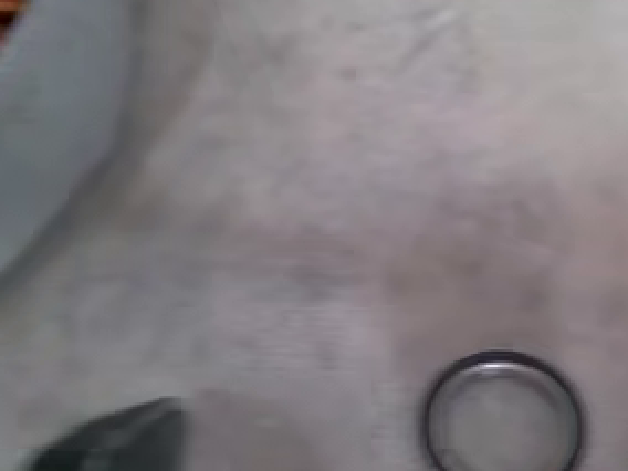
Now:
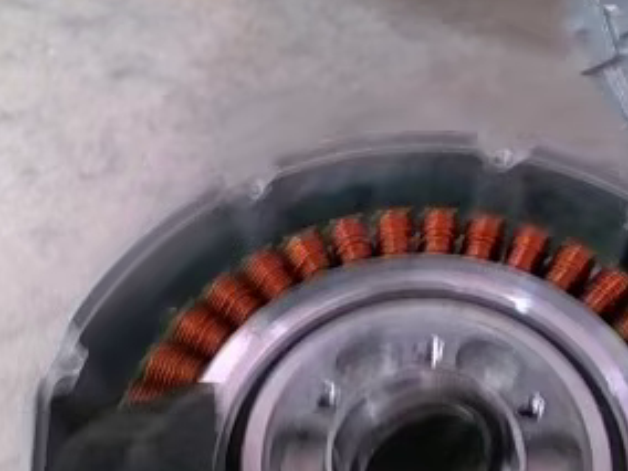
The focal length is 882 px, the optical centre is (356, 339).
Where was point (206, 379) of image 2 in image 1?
out of view
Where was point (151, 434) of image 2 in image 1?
out of view
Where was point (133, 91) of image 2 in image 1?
out of view
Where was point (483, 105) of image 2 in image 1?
out of view
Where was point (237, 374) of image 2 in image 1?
out of view
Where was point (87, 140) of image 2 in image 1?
out of view
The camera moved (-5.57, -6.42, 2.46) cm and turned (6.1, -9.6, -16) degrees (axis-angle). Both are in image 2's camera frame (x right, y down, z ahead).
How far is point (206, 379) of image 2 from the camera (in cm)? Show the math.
Match in image 1: out of view, so can't triangulate
Depth by eye ≈ 11.2 cm
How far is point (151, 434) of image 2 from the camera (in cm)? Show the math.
Match in image 1: out of view, so can't triangulate
Depth by eye ≈ 8.5 cm
